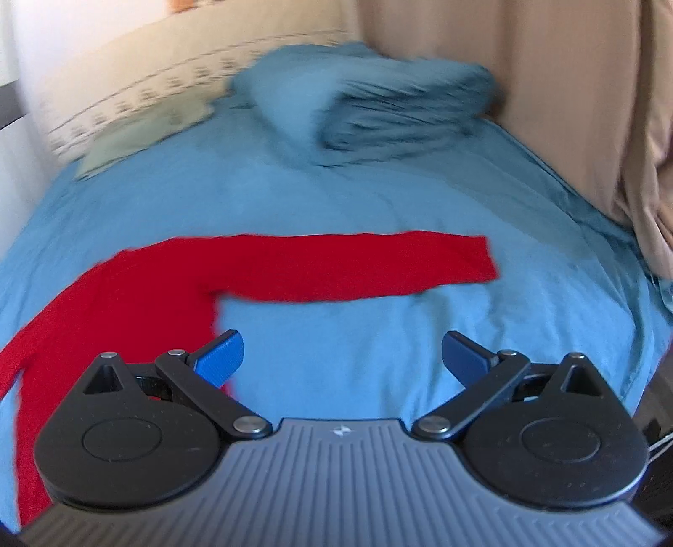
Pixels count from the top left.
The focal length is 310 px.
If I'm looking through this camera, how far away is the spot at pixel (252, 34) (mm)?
1213 mm
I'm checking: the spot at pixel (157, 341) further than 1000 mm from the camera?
No
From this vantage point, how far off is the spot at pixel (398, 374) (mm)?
328 mm
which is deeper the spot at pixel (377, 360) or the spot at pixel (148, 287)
The spot at pixel (148, 287)
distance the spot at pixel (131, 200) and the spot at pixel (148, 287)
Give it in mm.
454 mm
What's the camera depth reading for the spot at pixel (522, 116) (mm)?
587 mm
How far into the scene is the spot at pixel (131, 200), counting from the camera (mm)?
759 mm
